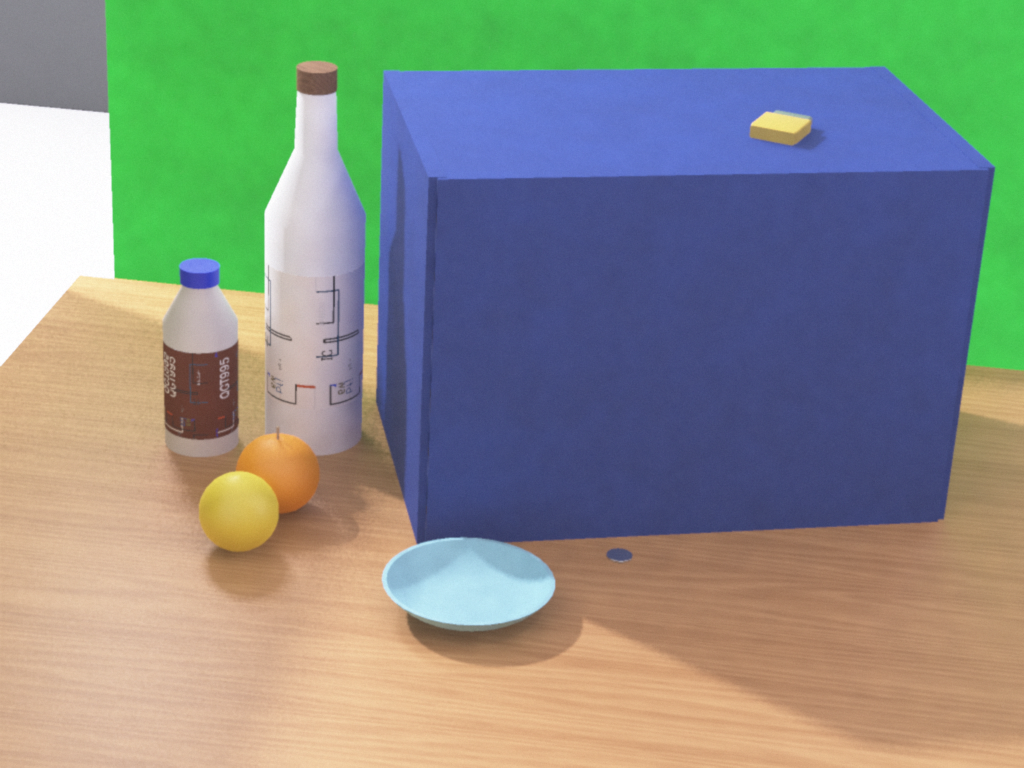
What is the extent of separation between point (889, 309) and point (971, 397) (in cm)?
32.1

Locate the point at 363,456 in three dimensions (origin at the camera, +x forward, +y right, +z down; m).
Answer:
(1.730, -0.116, 0.056)

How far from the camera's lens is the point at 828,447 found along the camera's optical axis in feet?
5.351

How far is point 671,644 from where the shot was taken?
4.920ft

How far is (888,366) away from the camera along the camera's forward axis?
161.1cm

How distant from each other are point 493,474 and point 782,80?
1.307 ft

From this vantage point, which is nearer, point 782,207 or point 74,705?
point 74,705

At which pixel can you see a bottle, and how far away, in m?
(315, 281), 1.665 m

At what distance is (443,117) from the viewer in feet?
5.269

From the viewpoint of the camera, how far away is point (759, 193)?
1.534m

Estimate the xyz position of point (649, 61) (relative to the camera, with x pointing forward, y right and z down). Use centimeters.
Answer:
(201.0, 12.4, -29.1)

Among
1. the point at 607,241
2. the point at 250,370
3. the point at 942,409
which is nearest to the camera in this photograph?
the point at 607,241

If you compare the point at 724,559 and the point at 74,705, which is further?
the point at 724,559

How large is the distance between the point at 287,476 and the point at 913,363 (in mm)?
461

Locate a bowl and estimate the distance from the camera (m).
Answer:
[468,583], 1.553 m

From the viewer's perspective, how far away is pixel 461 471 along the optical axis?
5.200 feet

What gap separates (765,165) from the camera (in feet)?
5.064

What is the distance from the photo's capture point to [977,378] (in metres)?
1.918

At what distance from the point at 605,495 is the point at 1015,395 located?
458mm
